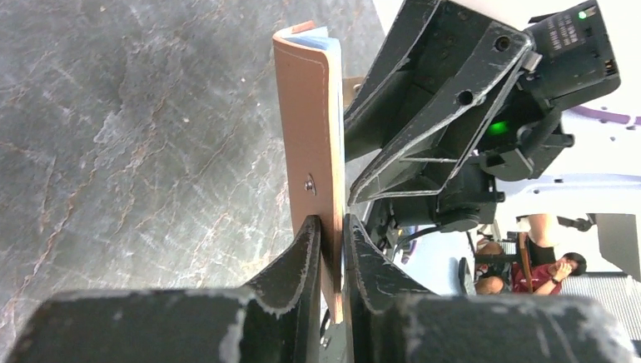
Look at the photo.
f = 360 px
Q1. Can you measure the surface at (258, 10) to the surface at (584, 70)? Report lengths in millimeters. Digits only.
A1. 264

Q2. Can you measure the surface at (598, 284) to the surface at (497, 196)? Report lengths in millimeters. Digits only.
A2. 4688

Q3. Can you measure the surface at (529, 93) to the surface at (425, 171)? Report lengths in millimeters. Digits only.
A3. 129

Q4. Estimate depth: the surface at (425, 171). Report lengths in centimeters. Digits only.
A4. 22.7

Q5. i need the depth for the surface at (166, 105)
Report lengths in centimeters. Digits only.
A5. 23.3

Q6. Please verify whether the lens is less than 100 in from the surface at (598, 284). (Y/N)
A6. N

